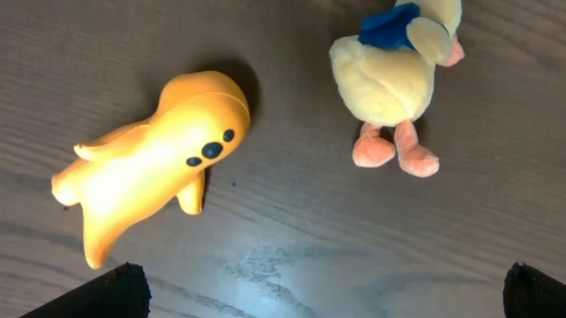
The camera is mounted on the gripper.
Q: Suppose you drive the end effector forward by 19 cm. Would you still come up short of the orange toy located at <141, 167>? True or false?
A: False
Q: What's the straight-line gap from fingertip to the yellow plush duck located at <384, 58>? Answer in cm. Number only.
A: 18.0
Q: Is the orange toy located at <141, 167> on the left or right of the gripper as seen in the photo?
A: left
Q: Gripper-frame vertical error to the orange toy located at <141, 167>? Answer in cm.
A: down by 4.2
